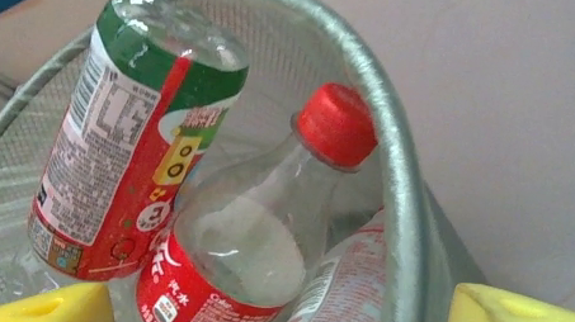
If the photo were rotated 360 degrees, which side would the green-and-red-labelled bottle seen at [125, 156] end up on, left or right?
left
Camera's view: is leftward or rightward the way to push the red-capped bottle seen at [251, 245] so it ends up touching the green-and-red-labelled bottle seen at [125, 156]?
leftward
